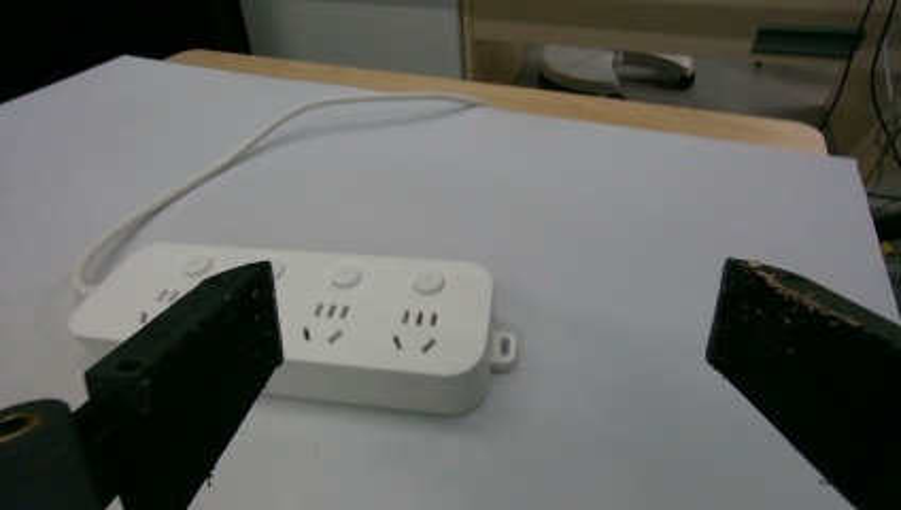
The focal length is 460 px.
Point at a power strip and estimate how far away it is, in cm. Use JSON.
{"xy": [392, 345], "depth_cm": 19.7}
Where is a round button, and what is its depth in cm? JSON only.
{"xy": [430, 281], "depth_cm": 22.3}
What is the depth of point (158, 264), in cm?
24.5
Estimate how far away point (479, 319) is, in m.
0.20
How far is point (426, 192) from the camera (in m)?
0.33
